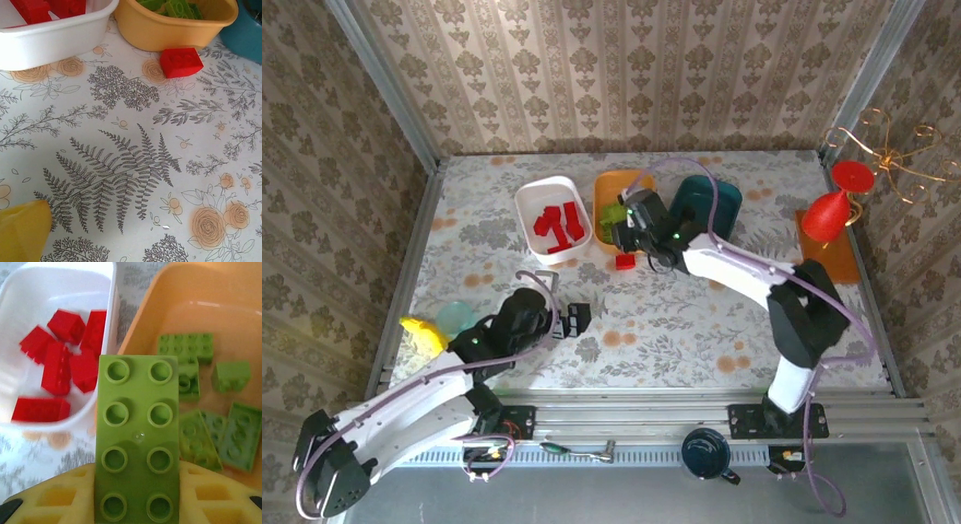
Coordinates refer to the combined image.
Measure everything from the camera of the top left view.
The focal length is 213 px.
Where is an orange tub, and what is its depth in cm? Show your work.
Position in the image: (166, 33)
Edge pixels: (117, 25), (227, 25)
Size in pixels = 227 - 117 = 110 px
Actual size ~ 13.8 cm
Depth = focal length * actual size / size in pixels = 213 * 13.8 / 110 = 26.7 cm
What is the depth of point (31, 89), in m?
0.217
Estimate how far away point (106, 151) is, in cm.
21.7
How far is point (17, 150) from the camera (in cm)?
19.1
